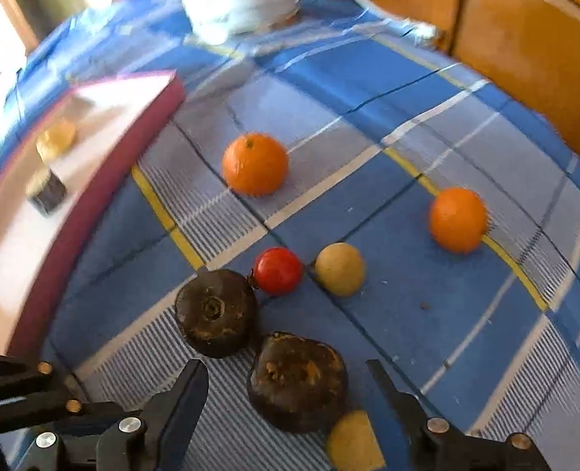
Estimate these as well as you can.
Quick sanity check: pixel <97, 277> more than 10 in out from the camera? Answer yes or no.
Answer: No
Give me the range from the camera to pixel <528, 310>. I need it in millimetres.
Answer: 150
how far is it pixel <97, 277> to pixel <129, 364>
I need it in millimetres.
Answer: 60
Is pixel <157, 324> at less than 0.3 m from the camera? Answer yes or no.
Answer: Yes
